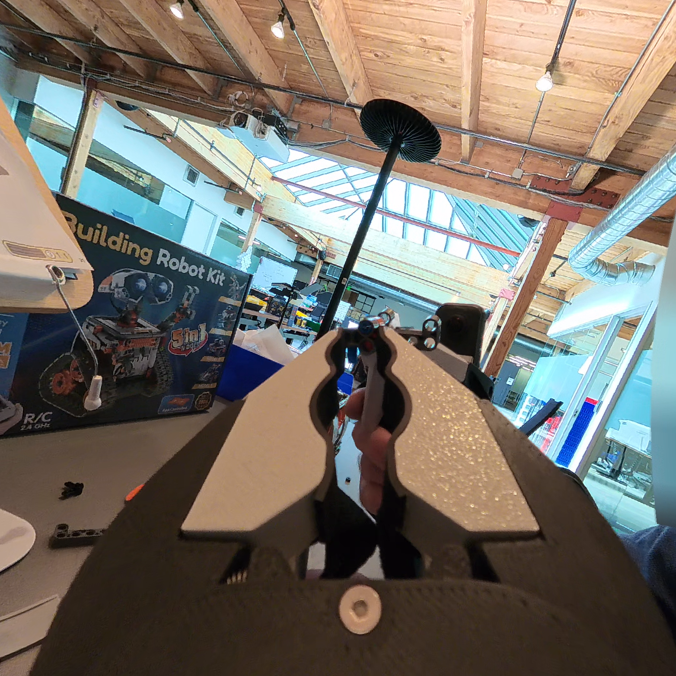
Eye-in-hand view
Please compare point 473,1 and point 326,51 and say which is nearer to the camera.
Point 473,1.
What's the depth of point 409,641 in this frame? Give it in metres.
0.04 m.
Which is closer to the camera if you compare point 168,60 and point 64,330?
Point 64,330.
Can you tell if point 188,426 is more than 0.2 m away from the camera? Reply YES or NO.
YES.
